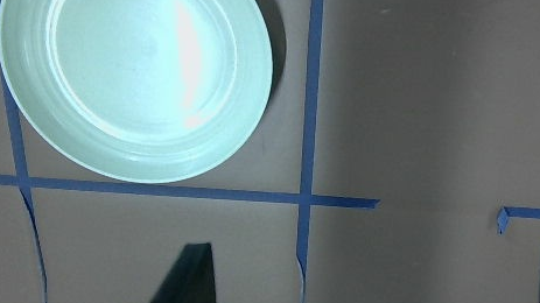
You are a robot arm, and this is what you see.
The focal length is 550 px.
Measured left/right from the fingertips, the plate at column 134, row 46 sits 6.7 inches left.
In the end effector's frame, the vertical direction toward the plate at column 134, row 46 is up.
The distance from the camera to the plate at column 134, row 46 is 16.1 inches.
